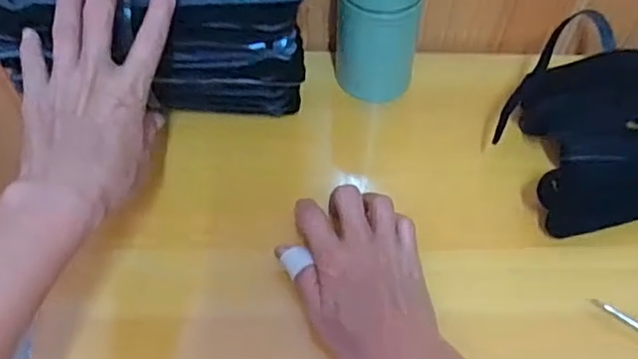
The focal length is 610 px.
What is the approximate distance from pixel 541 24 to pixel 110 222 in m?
0.40

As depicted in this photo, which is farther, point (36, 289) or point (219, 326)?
point (219, 326)

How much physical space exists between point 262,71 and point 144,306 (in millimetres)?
214

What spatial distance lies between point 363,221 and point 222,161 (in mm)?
176

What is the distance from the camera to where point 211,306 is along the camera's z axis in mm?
527

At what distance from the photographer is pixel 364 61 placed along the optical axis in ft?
1.61

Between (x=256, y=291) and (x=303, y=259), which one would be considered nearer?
(x=303, y=259)

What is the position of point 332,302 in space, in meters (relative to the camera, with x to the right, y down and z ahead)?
(0.009, 0.078, 0.379)

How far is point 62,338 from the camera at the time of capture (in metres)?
0.40

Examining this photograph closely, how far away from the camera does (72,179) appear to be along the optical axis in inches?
13.40

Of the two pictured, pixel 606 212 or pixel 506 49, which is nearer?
pixel 606 212

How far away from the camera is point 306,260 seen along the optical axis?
400 mm

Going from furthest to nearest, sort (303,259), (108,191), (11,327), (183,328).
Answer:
(183,328) > (303,259) > (108,191) > (11,327)

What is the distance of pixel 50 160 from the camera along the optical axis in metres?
0.35

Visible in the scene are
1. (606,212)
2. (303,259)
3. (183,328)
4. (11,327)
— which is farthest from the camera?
(183,328)

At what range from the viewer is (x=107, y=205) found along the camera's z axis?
0.34 m

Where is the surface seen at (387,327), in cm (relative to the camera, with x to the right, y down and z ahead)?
(4.2, 9.0, 36.2)

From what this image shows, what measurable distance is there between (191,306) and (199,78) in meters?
0.20

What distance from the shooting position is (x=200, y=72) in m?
0.45

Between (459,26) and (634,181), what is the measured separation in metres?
0.20

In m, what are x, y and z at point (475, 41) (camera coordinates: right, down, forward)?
(0.143, -0.125, 0.560)

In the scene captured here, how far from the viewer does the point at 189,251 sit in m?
0.52
